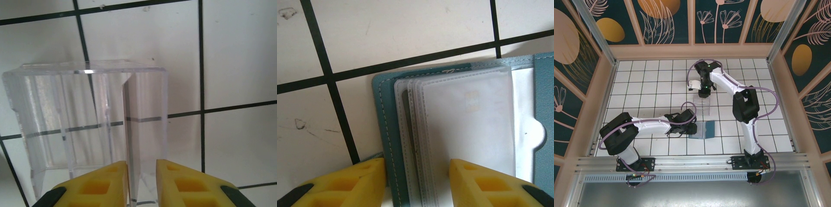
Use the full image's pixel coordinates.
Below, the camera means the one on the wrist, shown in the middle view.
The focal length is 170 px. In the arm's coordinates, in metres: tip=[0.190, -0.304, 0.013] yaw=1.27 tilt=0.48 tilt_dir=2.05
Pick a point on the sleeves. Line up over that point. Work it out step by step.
Sleeves: pixel (417, 142)
Spot straight below the gripper: (417, 166)
Offset right in the picture ≈ -0.002 m
Offset up in the picture ≈ 0.015 m
Picture right, in the arm's axes = (cos(yaw), sin(yaw)) = (cos(1.27), sin(1.27)) = (0.296, 0.955)
Picture up, in the arm's axes = (-sin(yaw), cos(yaw)) = (-0.955, 0.296)
Move = offset right × picture right + offset up × picture up = -0.002 × (0.296, 0.955) + 0.015 × (-0.955, 0.296) = (-0.015, 0.003) m
Target = tip + move = (0.190, -0.304) + (-0.015, 0.003) = (0.175, -0.301) m
Length of the move = √((-0.015)² + 0.003²) = 0.015 m
Lined up already (within 0.02 m)? 0.015 < 0.02, so yes
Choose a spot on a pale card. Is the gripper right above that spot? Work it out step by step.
Pale card: pixel (467, 125)
Spot straight below the gripper: (417, 166)
Offset right in the picture ≈ 0.025 m
Offset up in the picture ≈ 0.023 m
Picture right, in the arm's axes = (cos(yaw), sin(yaw)) = (cos(1.27), sin(1.27)) = (0.296, 0.955)
Picture up, in the arm's axes = (-sin(yaw), cos(yaw)) = (-0.955, 0.296)
Move = offset right × picture right + offset up × picture up = 0.025 × (0.296, 0.955) + 0.023 × (-0.955, 0.296) = (-0.015, 0.031) m
Target = tip + move = (0.190, -0.304) + (-0.015, 0.031) = (0.175, -0.273) m
Length of the move = √((-0.015)² + 0.031²) = 0.034 m
Lined up (within 0.02 m)? 0.034 ≥ 0.02, so no
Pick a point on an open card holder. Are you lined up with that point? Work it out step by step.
Open card holder: pixel (385, 129)
Spot straight below the gripper: (417, 166)
Offset right in the picture ≈ -0.017 m
Offset up in the picture ≈ 0.022 m
Picture right, in the arm's axes = (cos(yaw), sin(yaw)) = (cos(1.27), sin(1.27)) = (0.296, 0.955)
Picture up, in the arm's axes = (-sin(yaw), cos(yaw)) = (-0.955, 0.296)
Move = offset right × picture right + offset up × picture up = -0.017 × (0.296, 0.955) + 0.022 × (-0.955, 0.296) = (-0.026, -0.010) m
Target = tip + move = (0.190, -0.304) + (-0.026, -0.010) = (0.164, -0.314) m
Length of the move = √((-0.026)² + (-0.010)²) = 0.028 m
Lined up (within 0.02 m)? 0.028 ≥ 0.02, so no
